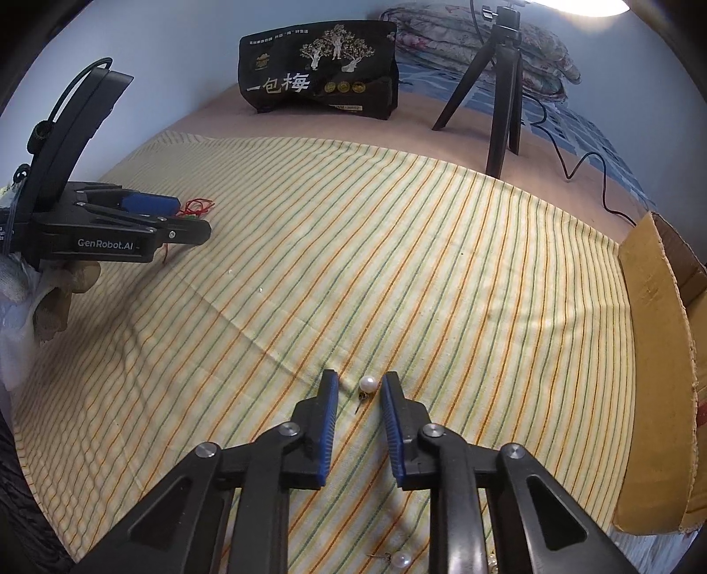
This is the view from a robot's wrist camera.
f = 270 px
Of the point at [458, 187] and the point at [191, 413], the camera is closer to the point at [191, 413].
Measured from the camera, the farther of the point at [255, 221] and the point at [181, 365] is the point at [255, 221].
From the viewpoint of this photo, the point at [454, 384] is 12.1 cm away.
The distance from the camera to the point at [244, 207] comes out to 18.9 cm.
